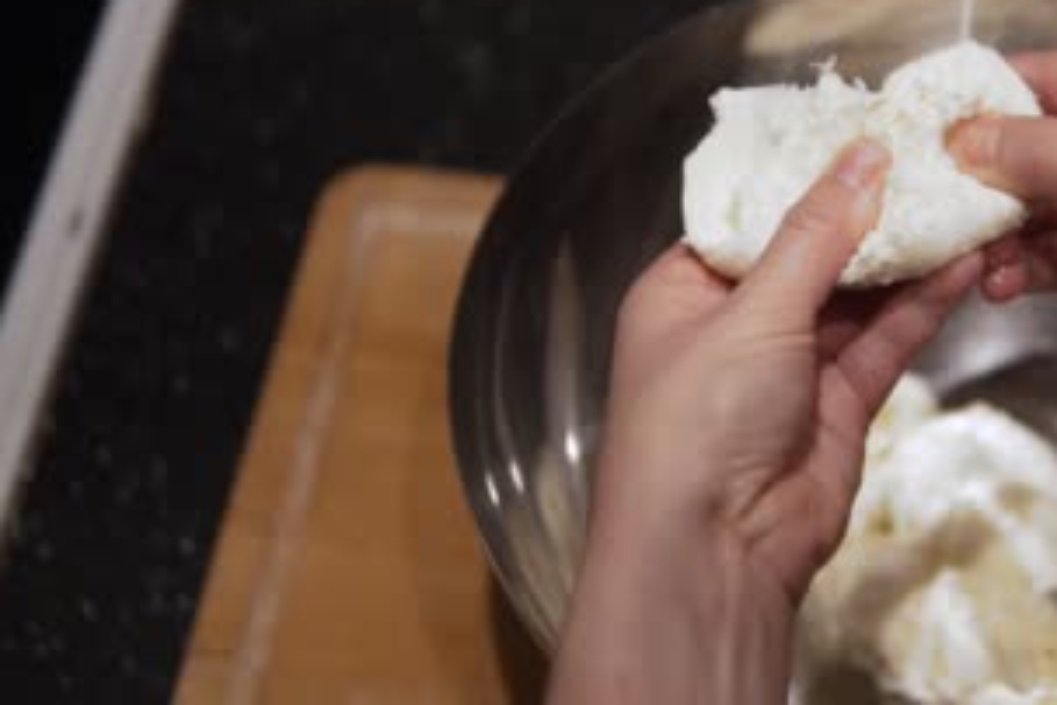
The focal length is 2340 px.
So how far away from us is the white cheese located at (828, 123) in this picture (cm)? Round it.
Estimated at 69 cm.
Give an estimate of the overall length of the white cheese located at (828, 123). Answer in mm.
around 105 mm
